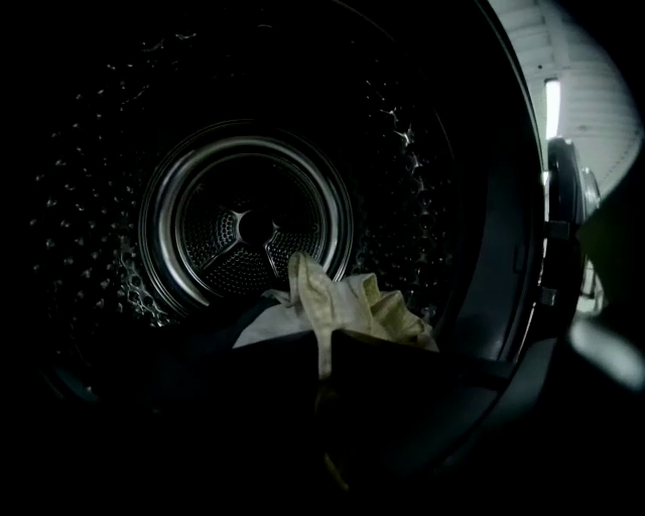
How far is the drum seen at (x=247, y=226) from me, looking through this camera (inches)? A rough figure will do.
15 inches
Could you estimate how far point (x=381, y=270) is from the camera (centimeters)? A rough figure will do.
38 centimeters
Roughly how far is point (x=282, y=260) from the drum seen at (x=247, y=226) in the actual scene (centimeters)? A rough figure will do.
14 centimeters
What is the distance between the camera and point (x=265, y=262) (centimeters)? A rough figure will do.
41 centimeters
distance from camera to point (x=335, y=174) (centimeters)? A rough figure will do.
43 centimeters
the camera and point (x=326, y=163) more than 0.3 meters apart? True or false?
True
